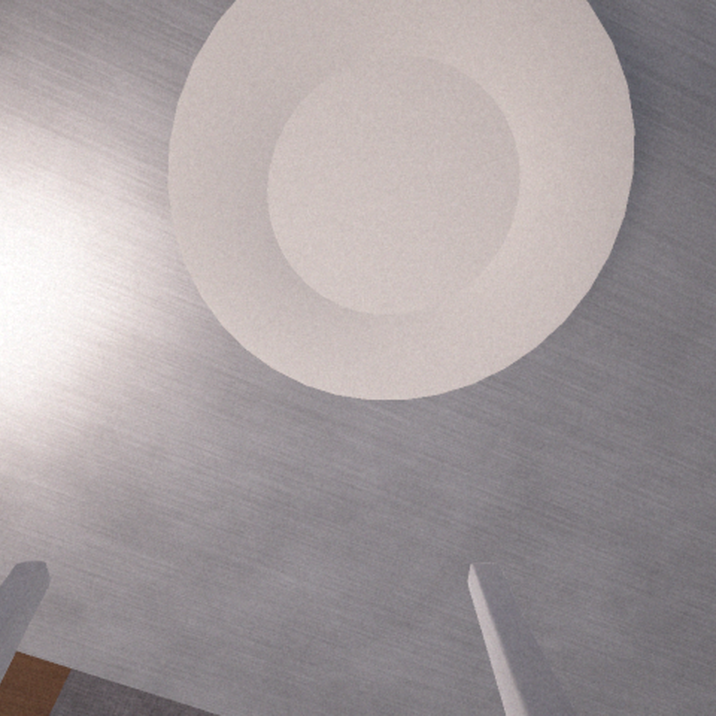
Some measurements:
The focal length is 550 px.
Operator: The gripper must shift which way to line up with the plate at 399,184, left or right?
Robot: right
Operator: For the fingers to point straight at the spot at pixel 319,106, how much horizontal and vertical travel is needed?
Robot: 1.2 cm right, 6.7 cm up
Operator: How much left-right adjustment before the fingers are lined up with the spot at pixel 694,407?
Robot: 20.6 cm right
Operator: Compute the distance between the fingertips and the spot at pixel 410,360.
Robot: 18.7 cm
Operator: From the hand camera, give the plate at 399,184's vertical offset from the gripper centerline.
Robot: 3.7 cm up
Operator: how far ahead along the gripper direction is the plate at 399,184
Robot: 18.2 cm
